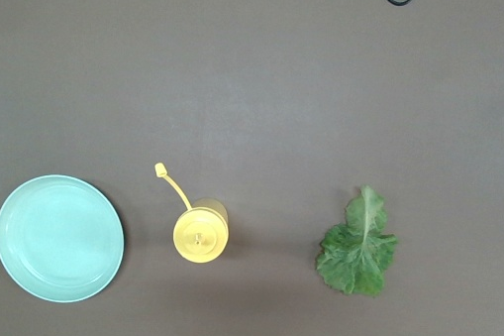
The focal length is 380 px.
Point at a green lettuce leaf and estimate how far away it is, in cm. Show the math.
Position in the image: (357, 251)
Endpoints: (341, 291), (377, 194)
Size in pixels = √((377 − 341)² + (291 − 194)²) = 103 px
Physical size ≈ 16.1 cm
Distance from the camera = focal length × physical size / size in pixels = 380 × 16.1 / 103 = 59.4 cm
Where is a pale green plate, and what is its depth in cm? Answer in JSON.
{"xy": [58, 239], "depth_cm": 60.0}
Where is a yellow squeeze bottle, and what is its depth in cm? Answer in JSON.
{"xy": [200, 232], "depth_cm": 43.2}
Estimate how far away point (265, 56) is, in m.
0.56
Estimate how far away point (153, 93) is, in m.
0.57
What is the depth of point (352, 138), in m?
0.57
